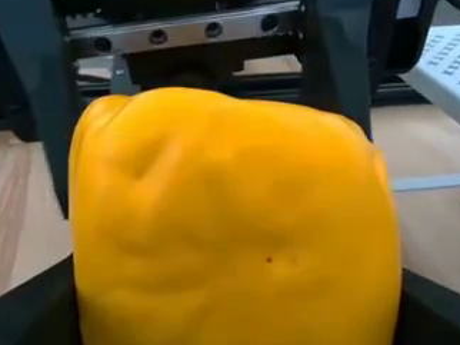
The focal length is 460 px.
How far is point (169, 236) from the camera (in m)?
0.079
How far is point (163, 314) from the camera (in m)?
0.081
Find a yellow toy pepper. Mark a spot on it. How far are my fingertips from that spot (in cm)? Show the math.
Where the fingertips would meet: at (229, 273), depth ~ 10.9 cm
Yellow toy pepper: at (233, 216), depth ~ 7.8 cm
Ahead = object depth - fingertip depth = 7.8 - 10.9 = -3.1 cm
Right of the fingertips ~ -0.2 cm
Down from the fingertips ~ -1.5 cm
Straight-line distance = sqrt(ahead**2 + right**2 + down**2) = sqrt((-3.1)**2 + (-0.2)**2 + (-1.5)**2) = 3.4 cm
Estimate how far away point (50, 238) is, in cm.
36.6
